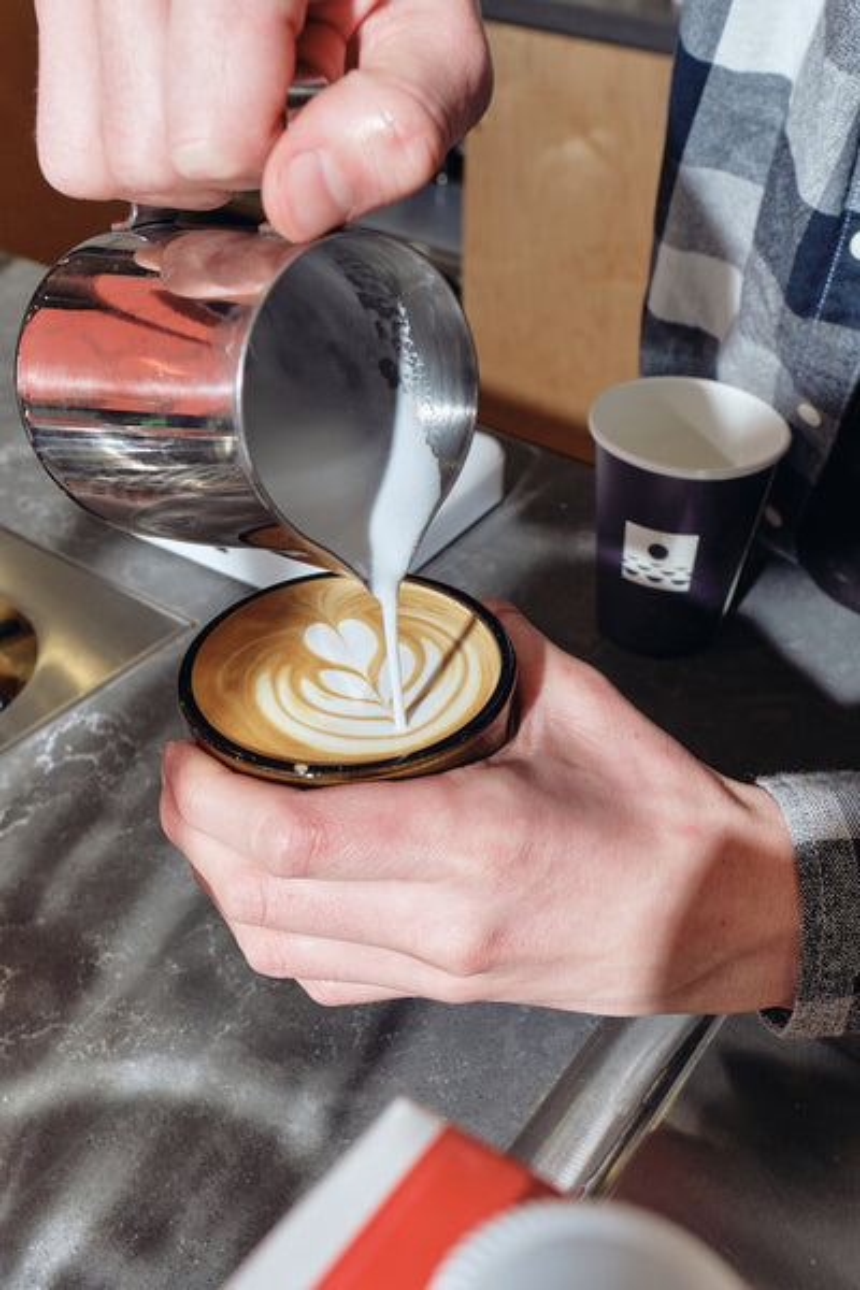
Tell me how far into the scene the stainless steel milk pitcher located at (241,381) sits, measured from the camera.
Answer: approximately 40.5 centimeters
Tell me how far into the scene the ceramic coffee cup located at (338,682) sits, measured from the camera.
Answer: approximately 49.7 centimeters
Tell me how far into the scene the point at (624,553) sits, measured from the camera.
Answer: approximately 58.4 centimeters
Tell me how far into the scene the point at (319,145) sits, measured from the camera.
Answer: approximately 42.0 centimeters
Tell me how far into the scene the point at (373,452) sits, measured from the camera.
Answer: approximately 47.2 centimeters
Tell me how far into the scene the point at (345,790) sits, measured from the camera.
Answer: approximately 43.1 centimeters
